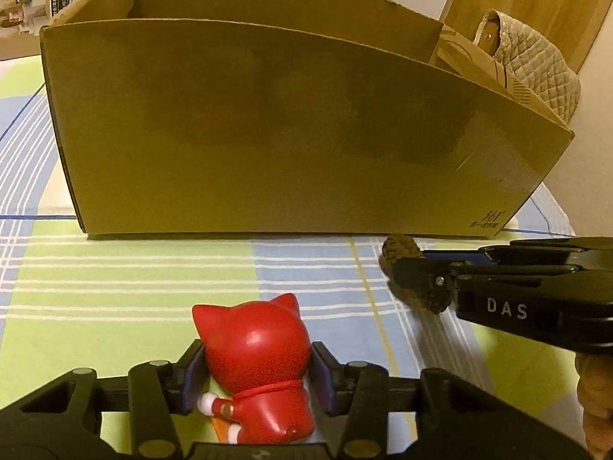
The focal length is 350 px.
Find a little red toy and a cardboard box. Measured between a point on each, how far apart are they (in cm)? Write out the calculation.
Little red toy: pixel (258, 348), depth ≈ 12.7 cm
Cardboard box: pixel (247, 100), depth ≈ 13.7 cm
Offset across the image ≈ 10.1 cm
Depth offset = 13.7 - 12.7 = 1.0 cm
Straight-line distance = √(offset across the image² + depth offset²) = √(10.1² + 1.0²) = 10.1 cm
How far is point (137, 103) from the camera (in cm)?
12.9
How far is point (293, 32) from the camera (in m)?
0.113
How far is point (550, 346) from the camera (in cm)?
21.1
